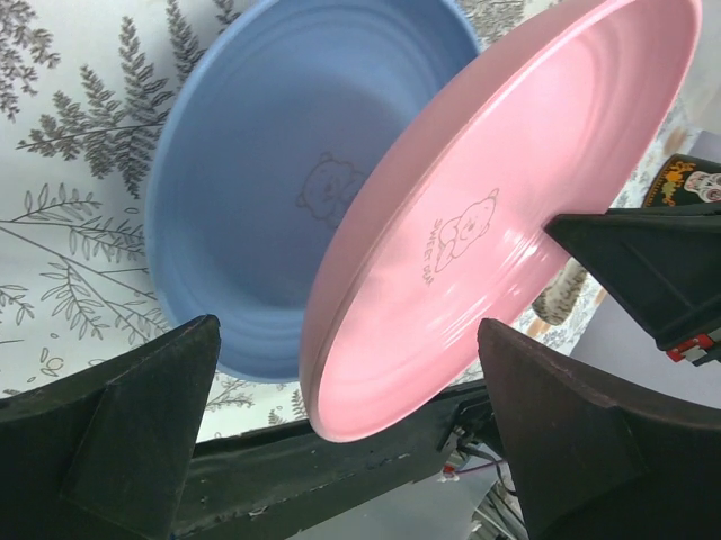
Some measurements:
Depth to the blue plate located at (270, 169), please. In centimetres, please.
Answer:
Depth: 20 cm.
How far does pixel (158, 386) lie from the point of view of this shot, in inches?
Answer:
4 in or so.
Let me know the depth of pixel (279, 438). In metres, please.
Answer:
It's 0.31 m away.
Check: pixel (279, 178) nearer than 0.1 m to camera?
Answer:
No
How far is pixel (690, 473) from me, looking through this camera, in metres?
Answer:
The depth is 0.06 m.
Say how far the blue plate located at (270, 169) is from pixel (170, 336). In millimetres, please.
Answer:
I get 107 mm.
